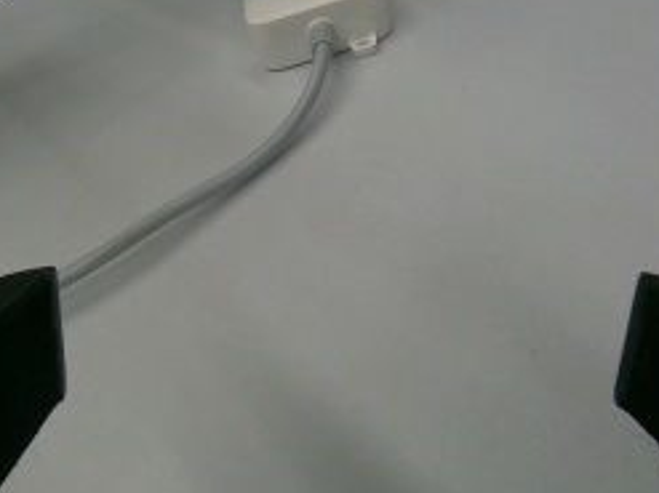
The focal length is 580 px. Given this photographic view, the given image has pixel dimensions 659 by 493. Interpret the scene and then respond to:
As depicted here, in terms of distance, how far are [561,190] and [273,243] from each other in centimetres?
10.1

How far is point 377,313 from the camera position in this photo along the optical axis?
0.19 meters

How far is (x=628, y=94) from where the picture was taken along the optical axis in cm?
22.0

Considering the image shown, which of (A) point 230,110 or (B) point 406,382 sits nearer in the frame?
(B) point 406,382

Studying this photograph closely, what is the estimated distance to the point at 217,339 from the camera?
0.20 metres

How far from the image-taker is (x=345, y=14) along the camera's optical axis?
0.27m

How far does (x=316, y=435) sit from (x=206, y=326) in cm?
5.8

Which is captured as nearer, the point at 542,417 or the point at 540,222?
the point at 542,417

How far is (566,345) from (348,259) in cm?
7.3

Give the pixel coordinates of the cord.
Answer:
(209, 190)

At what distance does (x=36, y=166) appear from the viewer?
293 mm

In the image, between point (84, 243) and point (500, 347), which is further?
point (84, 243)

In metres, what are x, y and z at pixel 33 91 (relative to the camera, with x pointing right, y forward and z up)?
(-0.186, 0.347, 0.097)

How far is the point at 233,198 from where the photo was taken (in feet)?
0.78

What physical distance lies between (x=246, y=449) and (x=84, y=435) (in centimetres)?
5.8

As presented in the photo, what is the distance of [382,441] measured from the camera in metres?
0.16

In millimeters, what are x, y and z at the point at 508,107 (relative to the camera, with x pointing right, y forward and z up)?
(69, 231, 54)

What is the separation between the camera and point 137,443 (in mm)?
177
